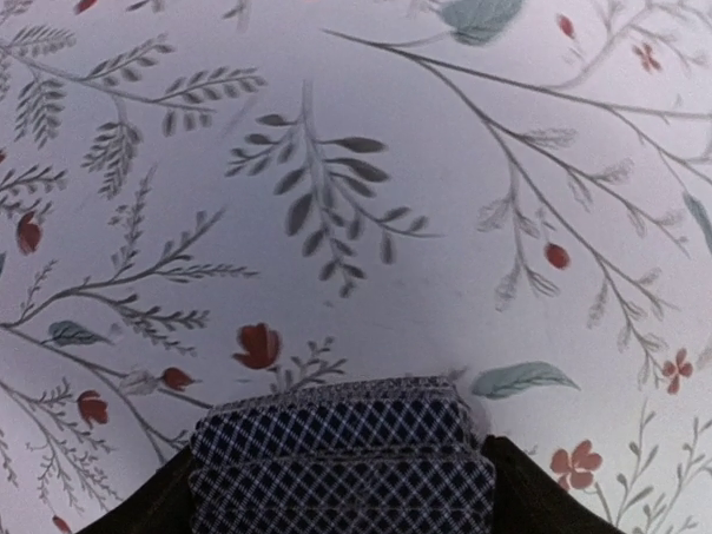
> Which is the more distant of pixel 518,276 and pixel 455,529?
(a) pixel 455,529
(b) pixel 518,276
(b)
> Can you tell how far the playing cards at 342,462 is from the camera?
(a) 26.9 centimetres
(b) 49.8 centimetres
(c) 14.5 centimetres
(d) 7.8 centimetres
(d)
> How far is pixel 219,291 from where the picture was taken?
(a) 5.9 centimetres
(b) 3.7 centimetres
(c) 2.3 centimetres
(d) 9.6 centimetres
(d)
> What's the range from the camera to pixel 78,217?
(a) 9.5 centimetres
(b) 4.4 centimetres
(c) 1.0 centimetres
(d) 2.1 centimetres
(a)
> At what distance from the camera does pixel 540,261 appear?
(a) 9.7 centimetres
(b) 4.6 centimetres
(a)
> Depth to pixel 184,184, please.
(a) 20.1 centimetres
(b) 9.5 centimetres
(b)
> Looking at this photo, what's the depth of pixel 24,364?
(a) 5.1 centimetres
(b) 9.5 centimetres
(b)
